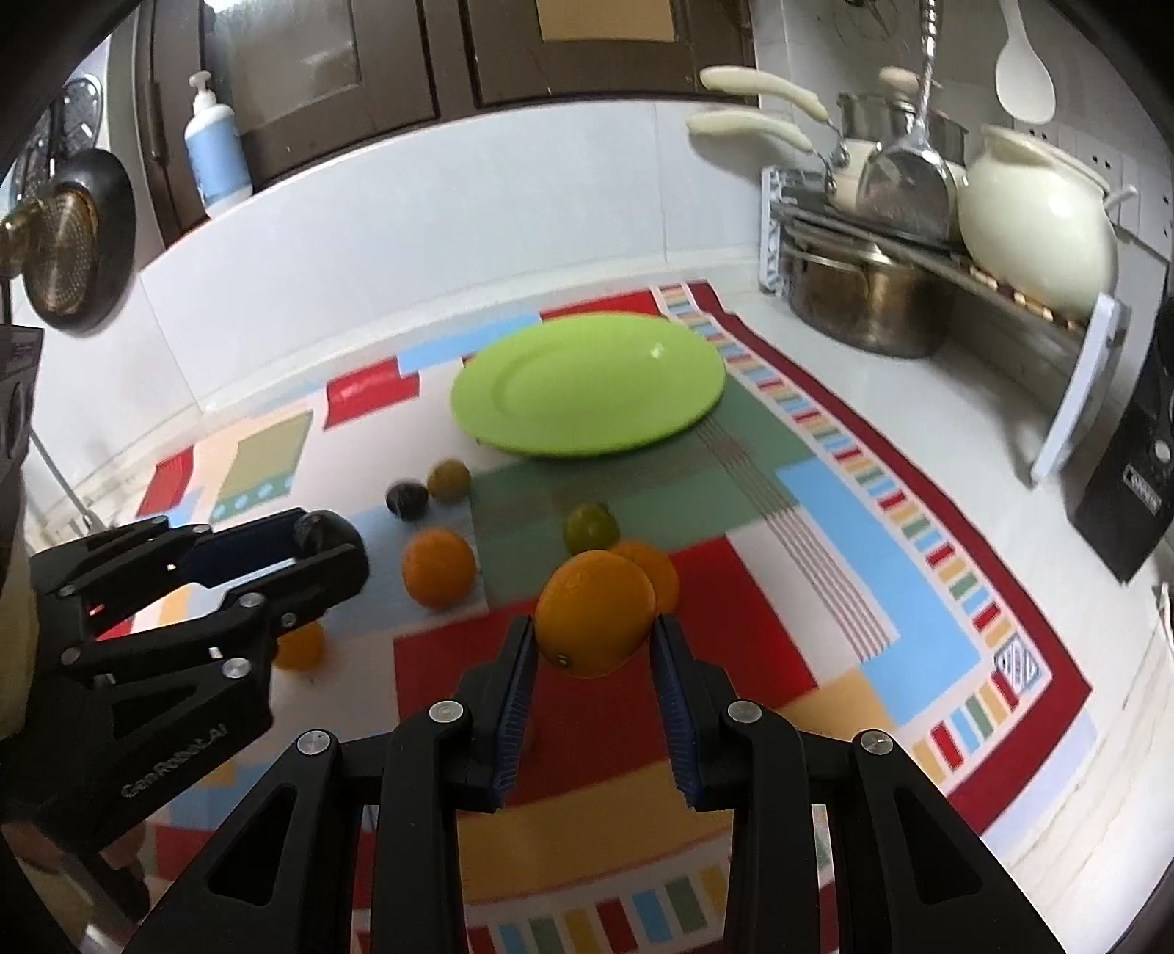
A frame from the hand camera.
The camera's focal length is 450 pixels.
> If someone said the yellow fruit at (299, 647) is farther from the camera than the orange fruit at (596, 604), would they be right or wrong?
Right.
> If the yellow fruit at (299, 647) were slid straight toward the orange fruit at (596, 604), would it move left or right across the image?
Right.
> Hit the yellow fruit at (299, 647) from its left side, as seen in the image: would it move toward the picture's middle?
Yes.
> If the camera may only move in a straight line, which of the orange fruit at (596, 604) or the yellow fruit at (299, 647) is the shorter trip to bump?
The orange fruit.
